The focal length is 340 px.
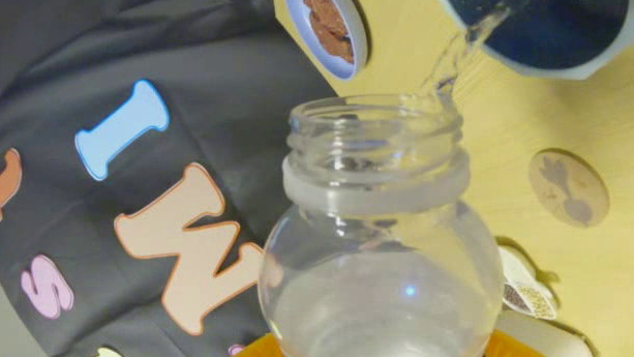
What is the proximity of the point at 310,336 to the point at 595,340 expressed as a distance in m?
0.446

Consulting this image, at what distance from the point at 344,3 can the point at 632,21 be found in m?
0.344

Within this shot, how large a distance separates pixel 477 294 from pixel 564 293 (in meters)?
0.371

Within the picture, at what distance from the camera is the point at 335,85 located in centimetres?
66.6

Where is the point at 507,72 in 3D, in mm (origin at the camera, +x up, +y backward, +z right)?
(94, -214, 138)

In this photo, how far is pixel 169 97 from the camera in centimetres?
76.3

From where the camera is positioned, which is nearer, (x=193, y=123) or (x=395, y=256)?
(x=395, y=256)

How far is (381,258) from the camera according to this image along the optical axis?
0.241 feet

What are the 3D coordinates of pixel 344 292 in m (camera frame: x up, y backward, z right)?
(-0.030, -0.074, 0.006)

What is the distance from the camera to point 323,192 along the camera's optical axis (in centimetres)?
7.2

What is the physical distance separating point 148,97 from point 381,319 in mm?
869

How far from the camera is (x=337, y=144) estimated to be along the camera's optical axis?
7.1cm

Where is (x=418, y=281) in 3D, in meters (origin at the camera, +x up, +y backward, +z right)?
(-0.027, -0.072, 0.023)

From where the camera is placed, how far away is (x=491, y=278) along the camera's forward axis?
0.250 ft

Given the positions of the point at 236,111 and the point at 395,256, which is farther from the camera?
the point at 236,111

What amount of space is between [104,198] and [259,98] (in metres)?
0.487

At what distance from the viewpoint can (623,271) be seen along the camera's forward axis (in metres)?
0.184

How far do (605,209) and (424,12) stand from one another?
250mm

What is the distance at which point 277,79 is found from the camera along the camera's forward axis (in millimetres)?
762

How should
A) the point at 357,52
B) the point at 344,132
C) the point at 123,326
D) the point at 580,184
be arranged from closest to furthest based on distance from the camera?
the point at 344,132 → the point at 580,184 → the point at 357,52 → the point at 123,326

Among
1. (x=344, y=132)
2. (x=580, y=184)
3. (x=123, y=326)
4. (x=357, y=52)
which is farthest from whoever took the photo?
(x=123, y=326)

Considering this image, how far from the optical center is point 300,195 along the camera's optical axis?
3.01 inches

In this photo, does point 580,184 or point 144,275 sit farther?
point 144,275
